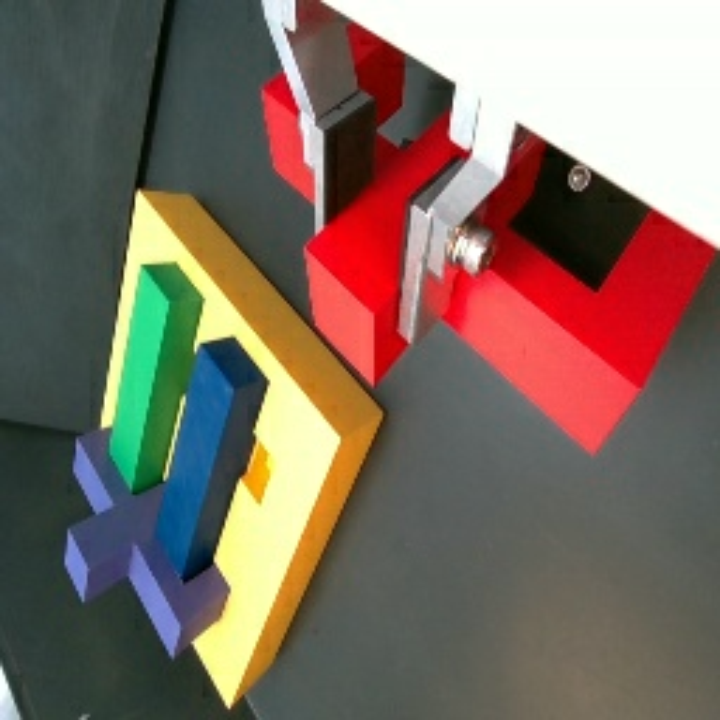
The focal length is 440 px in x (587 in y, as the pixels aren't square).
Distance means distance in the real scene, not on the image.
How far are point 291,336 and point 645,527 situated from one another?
22.3cm

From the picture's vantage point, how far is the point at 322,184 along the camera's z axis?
0.15 metres

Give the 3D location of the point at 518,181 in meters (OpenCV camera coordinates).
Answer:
(0.067, -0.055, 0.177)

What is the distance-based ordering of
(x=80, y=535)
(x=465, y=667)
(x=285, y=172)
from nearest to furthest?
(x=285, y=172)
(x=465, y=667)
(x=80, y=535)

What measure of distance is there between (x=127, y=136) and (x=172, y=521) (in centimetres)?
27.0

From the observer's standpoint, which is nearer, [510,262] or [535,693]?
[510,262]

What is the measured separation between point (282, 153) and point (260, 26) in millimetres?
182

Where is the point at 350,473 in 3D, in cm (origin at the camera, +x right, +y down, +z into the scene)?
(-0.1, 5.7, 30.4)

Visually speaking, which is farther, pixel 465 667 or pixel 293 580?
pixel 293 580

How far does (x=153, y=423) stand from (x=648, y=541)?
325 millimetres

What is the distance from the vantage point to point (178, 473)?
1.015ft

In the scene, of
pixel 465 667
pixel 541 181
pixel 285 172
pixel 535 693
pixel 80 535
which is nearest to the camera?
pixel 285 172

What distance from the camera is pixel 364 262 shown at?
147mm

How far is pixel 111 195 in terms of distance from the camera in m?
0.42

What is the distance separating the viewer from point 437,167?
0.17 metres

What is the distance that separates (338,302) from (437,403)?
146 millimetres

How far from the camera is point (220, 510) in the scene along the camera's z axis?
0.32m

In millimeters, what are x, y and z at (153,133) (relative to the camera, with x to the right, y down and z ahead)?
(-187, -163, 413)

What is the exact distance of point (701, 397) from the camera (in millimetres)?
201

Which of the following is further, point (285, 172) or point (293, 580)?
point (293, 580)

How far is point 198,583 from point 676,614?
30.2 cm

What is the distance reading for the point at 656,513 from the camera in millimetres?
217

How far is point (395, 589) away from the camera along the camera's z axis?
0.31 metres
